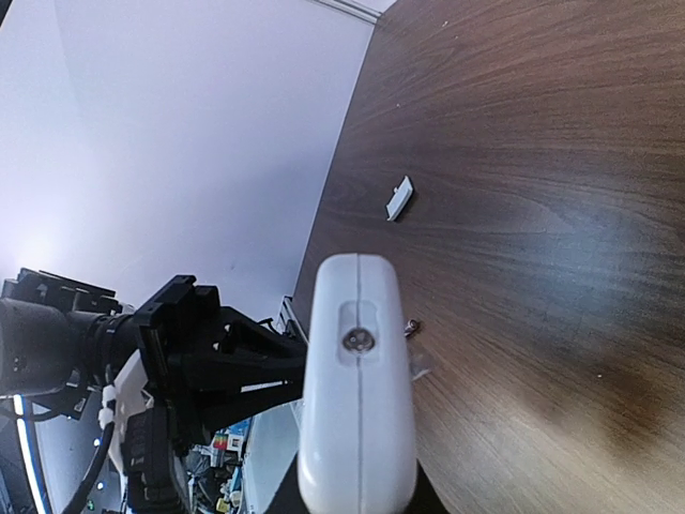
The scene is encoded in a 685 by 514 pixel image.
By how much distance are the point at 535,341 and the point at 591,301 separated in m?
0.05

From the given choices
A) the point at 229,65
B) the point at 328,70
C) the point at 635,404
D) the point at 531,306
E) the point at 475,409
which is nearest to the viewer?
the point at 635,404

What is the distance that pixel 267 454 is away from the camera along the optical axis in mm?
710

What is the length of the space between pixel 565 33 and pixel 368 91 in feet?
1.56

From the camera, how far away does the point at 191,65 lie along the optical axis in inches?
27.02

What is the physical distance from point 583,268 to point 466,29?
330mm

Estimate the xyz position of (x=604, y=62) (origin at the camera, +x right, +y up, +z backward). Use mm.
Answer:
(178, 133, -183)

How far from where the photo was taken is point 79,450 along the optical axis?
11.801ft

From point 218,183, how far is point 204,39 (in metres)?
0.34

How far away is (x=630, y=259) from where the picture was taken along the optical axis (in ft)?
0.51

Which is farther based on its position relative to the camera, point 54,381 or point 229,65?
point 229,65

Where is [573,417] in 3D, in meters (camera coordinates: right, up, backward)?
(0.128, -0.092, -0.165)

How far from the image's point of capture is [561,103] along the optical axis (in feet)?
0.72

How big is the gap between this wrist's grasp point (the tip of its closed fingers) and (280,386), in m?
0.12

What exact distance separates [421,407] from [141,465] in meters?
0.24

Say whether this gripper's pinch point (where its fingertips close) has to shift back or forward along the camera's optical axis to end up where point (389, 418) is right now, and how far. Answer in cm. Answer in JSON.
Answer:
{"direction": "back", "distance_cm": 4.0}

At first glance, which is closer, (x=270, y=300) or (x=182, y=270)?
(x=182, y=270)

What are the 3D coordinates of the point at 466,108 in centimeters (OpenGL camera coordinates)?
(12.1, 14.9, -33.7)

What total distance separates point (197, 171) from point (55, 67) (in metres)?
0.46

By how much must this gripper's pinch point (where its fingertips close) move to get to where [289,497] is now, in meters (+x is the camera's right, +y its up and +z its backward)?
(-0.014, 0.004, 0.029)

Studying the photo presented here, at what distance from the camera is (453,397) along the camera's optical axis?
0.26 m

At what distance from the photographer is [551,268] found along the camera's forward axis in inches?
8.24

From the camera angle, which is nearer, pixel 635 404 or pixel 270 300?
pixel 635 404

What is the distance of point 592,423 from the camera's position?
0.15m

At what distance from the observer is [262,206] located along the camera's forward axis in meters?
0.79

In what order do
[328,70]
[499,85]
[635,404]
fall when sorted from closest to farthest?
1. [635,404]
2. [499,85]
3. [328,70]

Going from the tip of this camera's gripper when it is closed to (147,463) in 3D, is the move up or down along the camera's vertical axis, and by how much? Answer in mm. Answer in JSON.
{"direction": "down", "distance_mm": 29}
